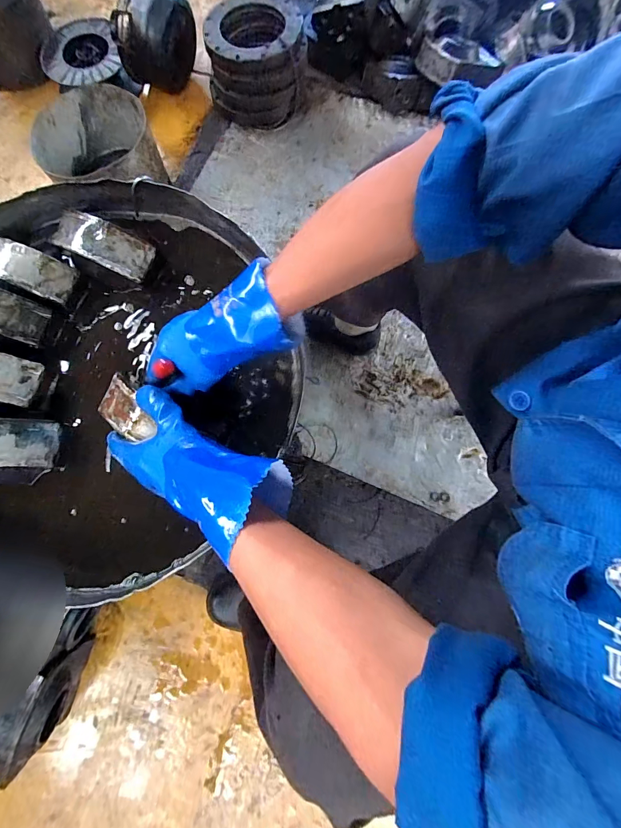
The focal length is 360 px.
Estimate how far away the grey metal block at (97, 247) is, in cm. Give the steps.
Edges: (58, 224), (151, 266)
Physical size ~ 14.8 cm
Size in the image = sqrt((151 - 58)**2 + (266 - 224)**2) = 102 px
Distance = focal length * physical size / size in the image = 360 * 14.8 / 102 = 52.2 cm
